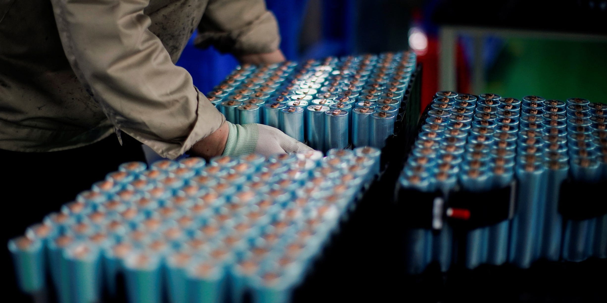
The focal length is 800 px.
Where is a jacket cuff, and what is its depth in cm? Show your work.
Location: (196, 133)
Edge pixels: (158, 154), (218, 111)
Span in pixels = √((218 − 158)² + (154 − 111)²) = 74 px
Actual span ≈ 10.8 cm
Depth = focal length × actual span / span in pixels = 800 × 10.8 / 74 = 116.8 cm
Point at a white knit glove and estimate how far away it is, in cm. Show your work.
Location: (260, 140)
Edge pixels: (227, 138), (311, 148)
Span in pixels = √((311 − 227)² + (148 − 138)²) = 85 px
Actual span ≈ 12.8 cm
Depth = focal length × actual span / span in pixels = 800 × 12.8 / 85 = 120.5 cm
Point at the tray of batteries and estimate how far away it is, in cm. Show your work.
Location: (321, 98)
Edge pixels: (212, 100), (405, 93)
Span in pixels = √((405 − 212)² + (100 − 93)²) = 193 px
Actual span ≈ 31.1 cm
Depth = focal length × actual span / span in pixels = 800 × 31.1 / 193 = 128.9 cm
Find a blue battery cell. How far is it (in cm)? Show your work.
Location: (527, 214)
Edge pixels: (521, 267), (533, 164)
Span in pixels = √((533 − 521)² + (267 − 164)²) = 104 px
Actual span ≈ 13.3 cm
Depth = focal length × actual span / span in pixels = 800 × 13.3 / 104 = 102.3 cm
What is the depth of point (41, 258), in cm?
93.2
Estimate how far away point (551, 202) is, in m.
1.025
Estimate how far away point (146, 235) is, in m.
0.928
